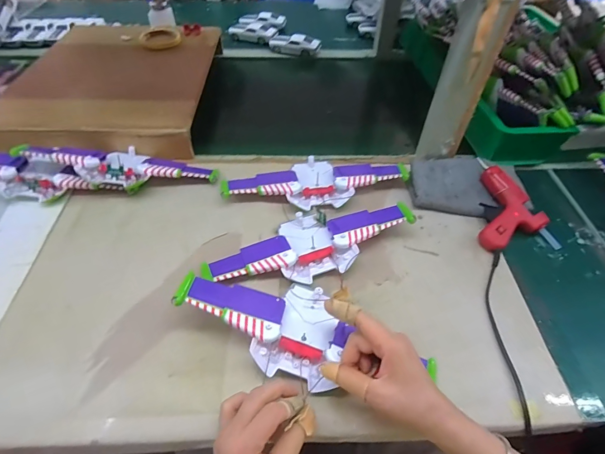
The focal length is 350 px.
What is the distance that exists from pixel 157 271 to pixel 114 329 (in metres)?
0.08

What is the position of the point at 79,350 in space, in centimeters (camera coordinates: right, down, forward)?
(-25.2, 14.0, 39.0)

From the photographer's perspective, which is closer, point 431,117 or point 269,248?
point 269,248

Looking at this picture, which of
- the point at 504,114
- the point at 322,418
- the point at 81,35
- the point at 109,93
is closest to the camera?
the point at 322,418

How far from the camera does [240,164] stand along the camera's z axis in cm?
60.0

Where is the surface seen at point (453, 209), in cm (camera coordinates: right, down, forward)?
(23.1, -2.7, 53.0)

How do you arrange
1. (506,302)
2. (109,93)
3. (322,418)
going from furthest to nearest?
(109,93), (506,302), (322,418)

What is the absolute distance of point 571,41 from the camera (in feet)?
2.02

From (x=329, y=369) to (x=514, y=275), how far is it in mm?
300

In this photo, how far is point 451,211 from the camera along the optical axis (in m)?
0.53

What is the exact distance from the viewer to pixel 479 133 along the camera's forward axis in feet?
2.01

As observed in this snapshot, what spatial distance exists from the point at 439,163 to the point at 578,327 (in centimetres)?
29.7

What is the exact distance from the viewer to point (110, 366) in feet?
1.25

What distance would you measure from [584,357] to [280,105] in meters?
0.89

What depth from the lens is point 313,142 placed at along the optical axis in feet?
3.43

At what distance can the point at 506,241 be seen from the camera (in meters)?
0.48

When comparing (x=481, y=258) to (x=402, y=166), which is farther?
(x=402, y=166)

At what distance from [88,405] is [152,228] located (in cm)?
23.4

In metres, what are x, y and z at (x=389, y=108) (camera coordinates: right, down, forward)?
(0.246, -0.335, 0.980)

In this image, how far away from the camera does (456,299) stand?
0.45 meters

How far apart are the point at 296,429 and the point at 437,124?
483mm

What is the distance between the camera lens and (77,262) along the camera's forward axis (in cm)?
46.4

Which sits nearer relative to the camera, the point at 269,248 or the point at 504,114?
the point at 269,248
